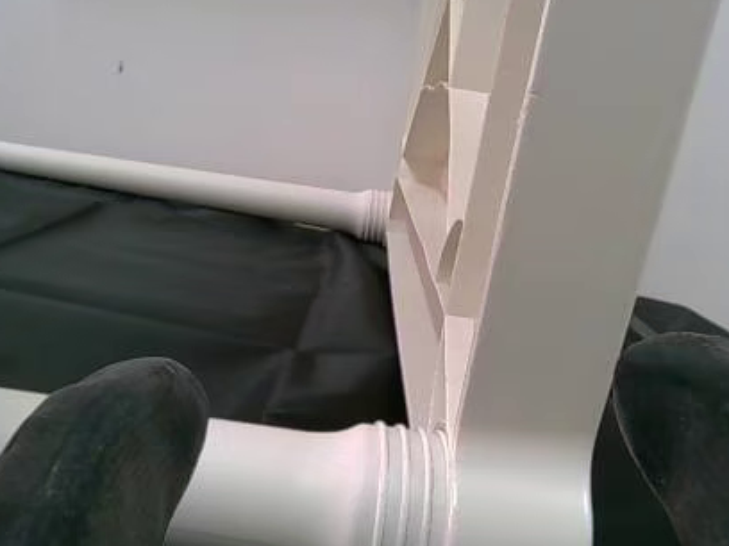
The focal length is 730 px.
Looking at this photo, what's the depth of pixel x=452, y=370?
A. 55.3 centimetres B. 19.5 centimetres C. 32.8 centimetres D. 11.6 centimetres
B
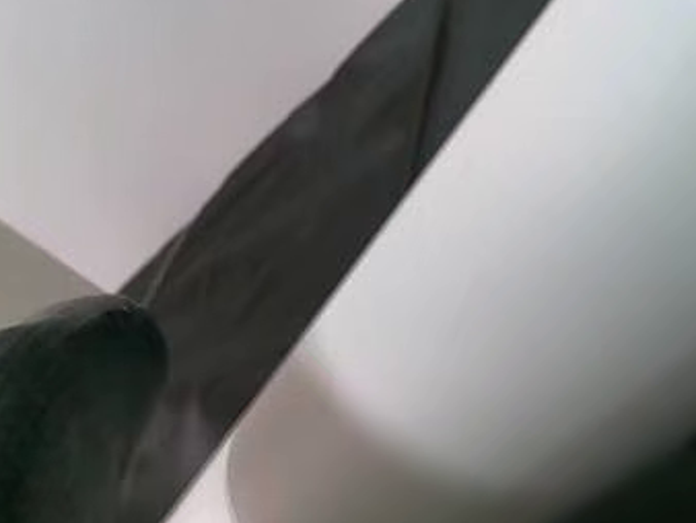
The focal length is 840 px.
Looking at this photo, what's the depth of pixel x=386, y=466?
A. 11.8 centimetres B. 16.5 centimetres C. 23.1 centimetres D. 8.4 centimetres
D
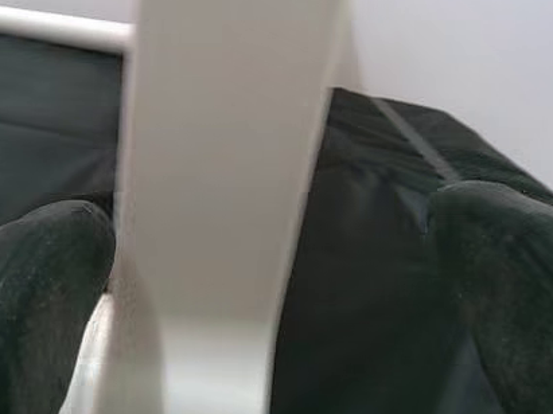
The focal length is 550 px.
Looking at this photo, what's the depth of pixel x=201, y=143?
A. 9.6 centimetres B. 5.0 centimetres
A
